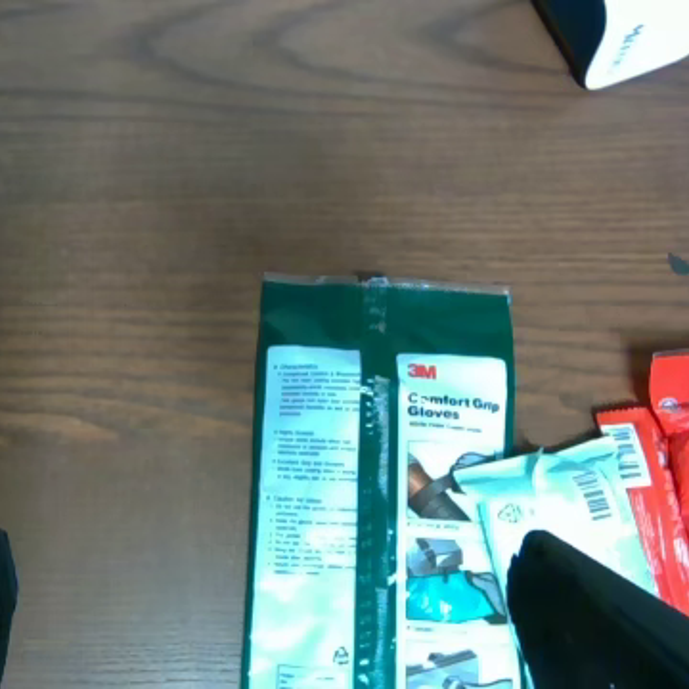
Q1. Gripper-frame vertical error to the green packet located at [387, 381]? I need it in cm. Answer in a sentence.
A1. The gripper's vertical error to the green packet located at [387, 381], expressed in its own frame, is 9.1 cm down.

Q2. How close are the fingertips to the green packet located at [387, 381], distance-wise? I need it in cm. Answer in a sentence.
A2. The green packet located at [387, 381] is located 24.7 cm from the end effector's fingertips.

